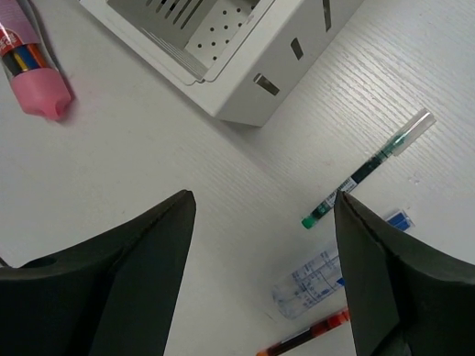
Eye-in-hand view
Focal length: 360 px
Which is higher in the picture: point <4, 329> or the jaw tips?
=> the jaw tips
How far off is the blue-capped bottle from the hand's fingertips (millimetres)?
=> approx. 171 millimeters
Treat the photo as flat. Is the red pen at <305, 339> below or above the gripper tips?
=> below
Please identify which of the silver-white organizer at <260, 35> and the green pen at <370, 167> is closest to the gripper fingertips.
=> the silver-white organizer
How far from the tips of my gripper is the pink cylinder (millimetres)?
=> approx. 306 millimeters
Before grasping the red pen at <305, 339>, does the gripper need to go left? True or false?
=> false
